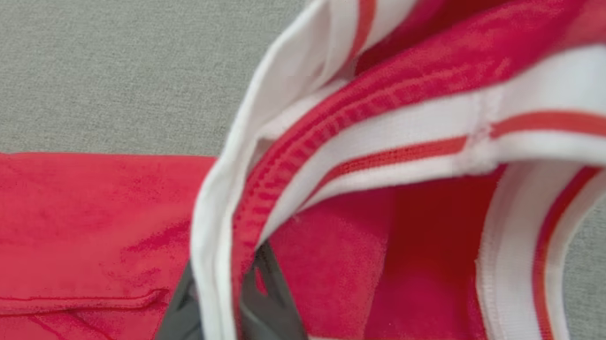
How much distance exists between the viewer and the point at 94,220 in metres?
0.21

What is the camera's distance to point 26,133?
0.25 metres

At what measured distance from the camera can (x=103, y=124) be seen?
0.820 ft

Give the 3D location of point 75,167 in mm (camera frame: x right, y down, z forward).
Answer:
(-126, -1, 225)

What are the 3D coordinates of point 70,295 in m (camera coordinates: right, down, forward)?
(-0.105, 0.058, 0.182)

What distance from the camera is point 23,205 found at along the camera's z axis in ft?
0.70

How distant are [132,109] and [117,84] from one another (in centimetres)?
2.8

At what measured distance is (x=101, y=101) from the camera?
0.26 meters

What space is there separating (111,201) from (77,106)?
8.9 cm

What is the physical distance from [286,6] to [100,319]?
223 millimetres

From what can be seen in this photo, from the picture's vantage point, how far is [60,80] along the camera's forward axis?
276mm

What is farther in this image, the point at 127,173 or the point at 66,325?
the point at 127,173

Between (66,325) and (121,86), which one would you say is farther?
(121,86)

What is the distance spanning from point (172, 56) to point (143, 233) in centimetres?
13.2

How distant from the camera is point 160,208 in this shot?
20.6 centimetres

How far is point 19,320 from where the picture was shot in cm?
18.3

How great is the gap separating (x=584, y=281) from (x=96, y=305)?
20.1 centimetres

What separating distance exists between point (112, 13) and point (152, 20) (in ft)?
0.13

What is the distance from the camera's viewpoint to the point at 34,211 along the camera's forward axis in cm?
21.1

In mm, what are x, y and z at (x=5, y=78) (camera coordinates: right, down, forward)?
(-218, -68, 287)
